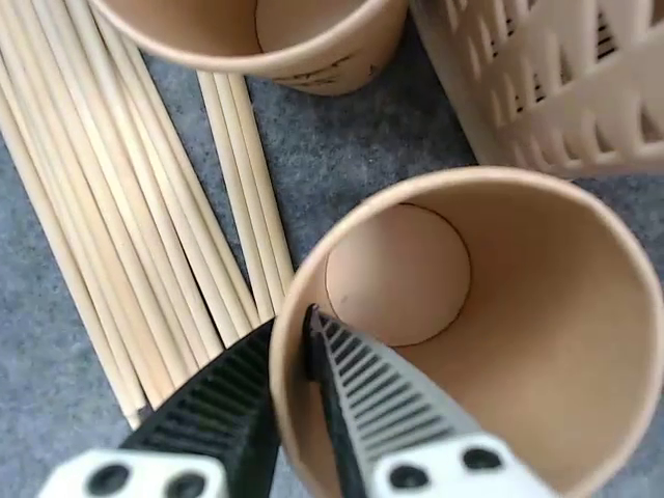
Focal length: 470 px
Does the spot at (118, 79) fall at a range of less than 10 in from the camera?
Yes.
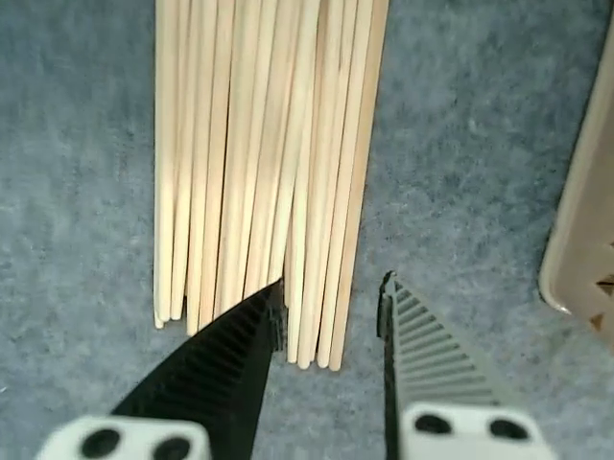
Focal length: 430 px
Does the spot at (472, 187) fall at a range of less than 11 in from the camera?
Yes.
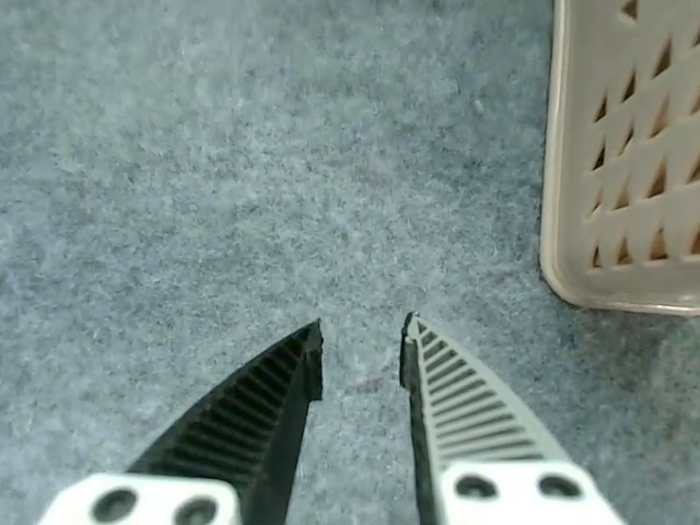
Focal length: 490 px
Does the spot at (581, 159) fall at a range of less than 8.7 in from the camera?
Yes.
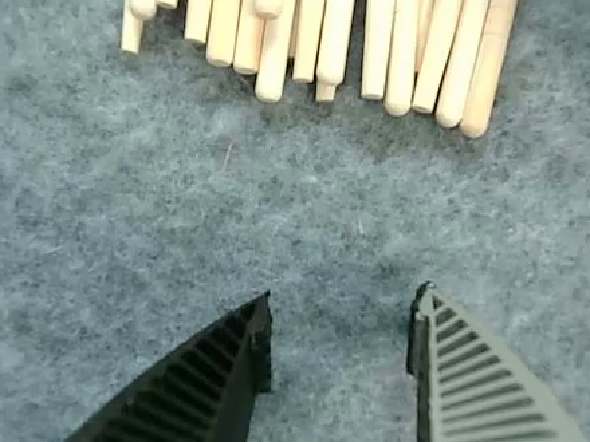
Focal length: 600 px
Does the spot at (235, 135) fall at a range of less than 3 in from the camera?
No.
